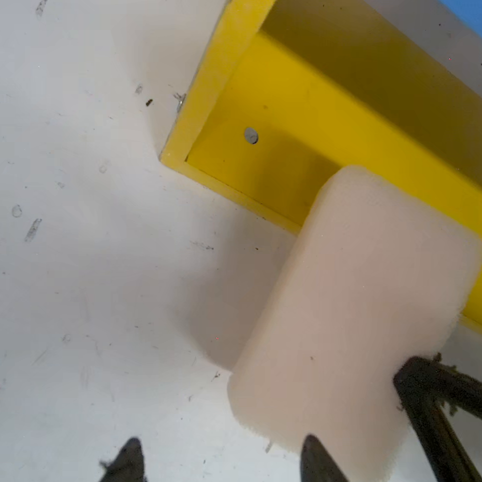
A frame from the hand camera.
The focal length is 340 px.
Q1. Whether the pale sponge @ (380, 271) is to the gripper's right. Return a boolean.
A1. true

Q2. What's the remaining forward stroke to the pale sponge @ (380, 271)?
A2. approximately 6.2 cm

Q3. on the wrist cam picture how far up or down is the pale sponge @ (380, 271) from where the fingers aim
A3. 2.0 cm up

